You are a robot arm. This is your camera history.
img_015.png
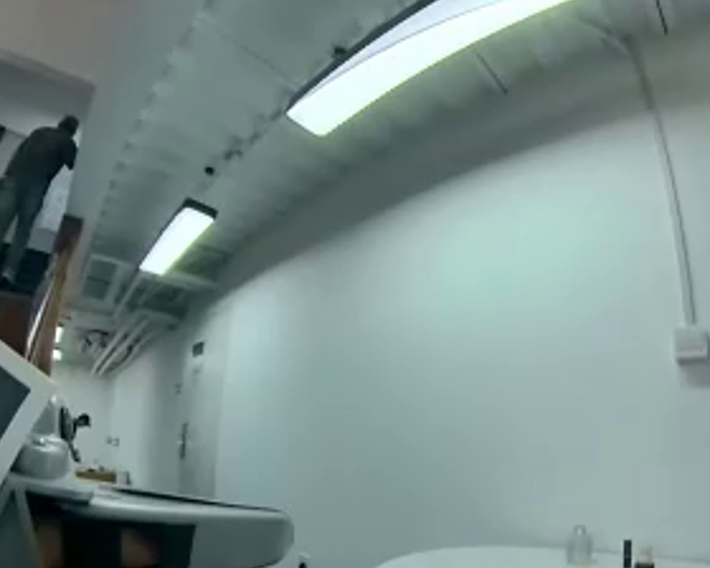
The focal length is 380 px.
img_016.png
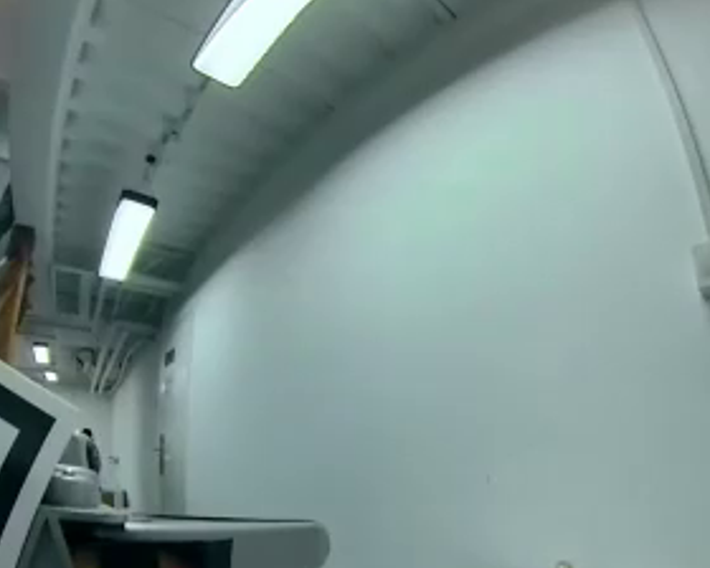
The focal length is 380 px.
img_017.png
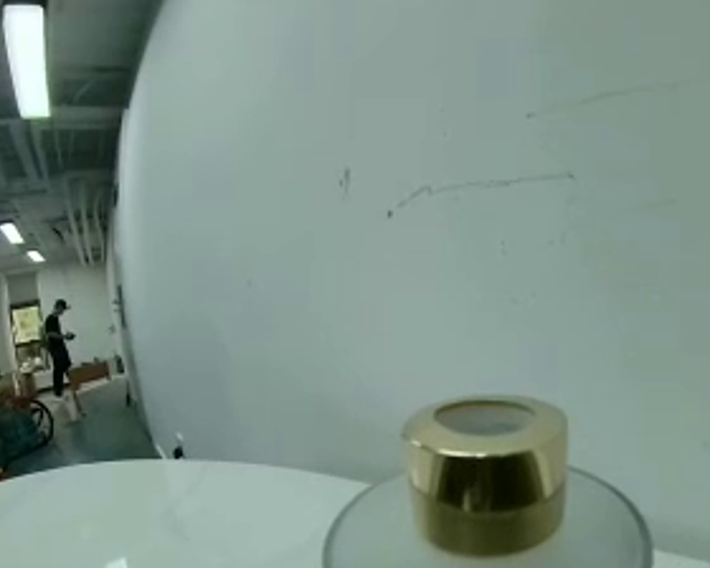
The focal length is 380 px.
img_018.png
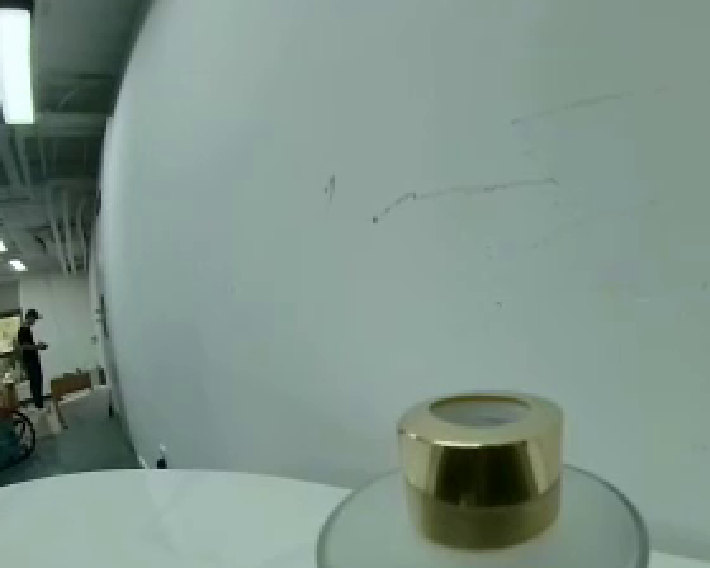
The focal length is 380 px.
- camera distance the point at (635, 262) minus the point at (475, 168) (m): -0.07
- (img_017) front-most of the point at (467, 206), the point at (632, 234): point at (632, 234)
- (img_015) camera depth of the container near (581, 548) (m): 0.67
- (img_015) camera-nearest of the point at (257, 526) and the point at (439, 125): point at (257, 526)
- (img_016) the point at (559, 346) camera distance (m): 0.68
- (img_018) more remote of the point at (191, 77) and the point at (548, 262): point at (191, 77)
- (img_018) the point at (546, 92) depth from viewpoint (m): 0.18
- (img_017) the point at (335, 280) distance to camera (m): 0.34
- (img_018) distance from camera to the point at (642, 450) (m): 0.13
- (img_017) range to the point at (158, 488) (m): 0.29
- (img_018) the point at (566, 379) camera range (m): 0.16
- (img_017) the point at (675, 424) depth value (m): 0.12
